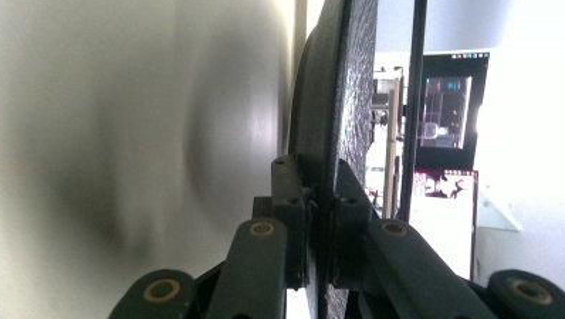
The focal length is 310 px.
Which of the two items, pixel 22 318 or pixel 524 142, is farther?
pixel 524 142

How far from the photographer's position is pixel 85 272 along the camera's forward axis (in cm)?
9.6

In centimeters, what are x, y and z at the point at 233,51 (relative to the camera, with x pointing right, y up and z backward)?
(-2.6, 5.8, -16.5)

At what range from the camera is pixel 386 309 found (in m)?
0.067

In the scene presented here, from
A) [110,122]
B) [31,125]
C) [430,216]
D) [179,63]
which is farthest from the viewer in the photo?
[430,216]

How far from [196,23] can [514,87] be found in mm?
2532

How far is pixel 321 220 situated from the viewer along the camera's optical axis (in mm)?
84

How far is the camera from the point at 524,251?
2.329 meters

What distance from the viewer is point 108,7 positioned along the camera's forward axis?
99mm

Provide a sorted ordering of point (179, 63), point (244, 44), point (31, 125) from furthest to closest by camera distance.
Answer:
point (244, 44), point (179, 63), point (31, 125)

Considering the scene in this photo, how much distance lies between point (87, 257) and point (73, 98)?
5.0 cm

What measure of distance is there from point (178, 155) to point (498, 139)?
8.549 ft

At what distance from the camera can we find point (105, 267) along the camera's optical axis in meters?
0.103

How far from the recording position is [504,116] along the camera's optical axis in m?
2.136

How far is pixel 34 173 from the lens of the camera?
82mm

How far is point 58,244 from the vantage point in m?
0.089

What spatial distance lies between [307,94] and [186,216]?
0.076 m

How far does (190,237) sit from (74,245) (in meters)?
0.055

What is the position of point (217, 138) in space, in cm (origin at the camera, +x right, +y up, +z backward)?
(-3.3, 1.1, -15.8)

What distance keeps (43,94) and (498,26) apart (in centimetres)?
243.6

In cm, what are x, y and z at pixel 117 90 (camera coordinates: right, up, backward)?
(-5.5, 2.3, -10.3)

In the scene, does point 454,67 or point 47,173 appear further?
point 454,67
